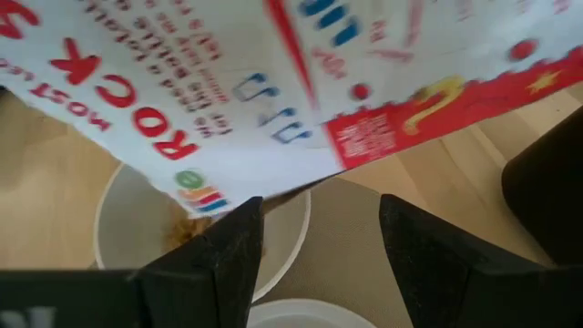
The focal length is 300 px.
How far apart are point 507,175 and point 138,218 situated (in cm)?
31.0

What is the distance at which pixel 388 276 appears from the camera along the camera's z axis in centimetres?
24.3

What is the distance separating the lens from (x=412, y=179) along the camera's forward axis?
0.946 feet

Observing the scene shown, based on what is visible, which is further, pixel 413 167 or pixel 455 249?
pixel 413 167

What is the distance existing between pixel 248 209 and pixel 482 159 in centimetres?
28.6

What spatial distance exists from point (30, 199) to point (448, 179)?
0.425 metres

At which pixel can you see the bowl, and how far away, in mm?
(127, 238), 224 mm

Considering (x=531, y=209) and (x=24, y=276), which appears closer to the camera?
(x=24, y=276)

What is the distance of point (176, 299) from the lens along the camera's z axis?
0.145 feet

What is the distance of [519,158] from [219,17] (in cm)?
25.3

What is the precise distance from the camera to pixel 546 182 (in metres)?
0.206

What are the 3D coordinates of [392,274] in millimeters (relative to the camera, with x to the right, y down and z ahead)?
(83, 91, 244)

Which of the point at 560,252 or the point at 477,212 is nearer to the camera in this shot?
the point at 560,252

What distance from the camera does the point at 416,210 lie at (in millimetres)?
89

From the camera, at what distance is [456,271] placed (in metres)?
0.064

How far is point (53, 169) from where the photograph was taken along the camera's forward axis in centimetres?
32.4

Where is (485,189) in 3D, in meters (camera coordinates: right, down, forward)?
(0.182, 0.023, 0.277)

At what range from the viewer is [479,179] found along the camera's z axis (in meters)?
0.282
